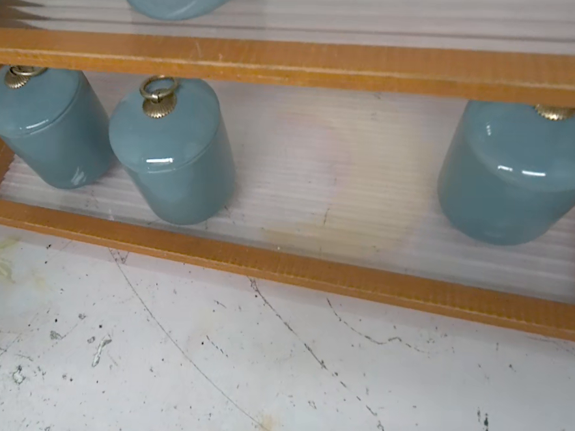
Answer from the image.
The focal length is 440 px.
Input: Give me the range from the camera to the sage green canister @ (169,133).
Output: roughly 26.6 centimeters
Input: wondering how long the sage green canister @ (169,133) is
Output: roughly 9.4 centimeters
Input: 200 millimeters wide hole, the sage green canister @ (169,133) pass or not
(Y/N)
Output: Y
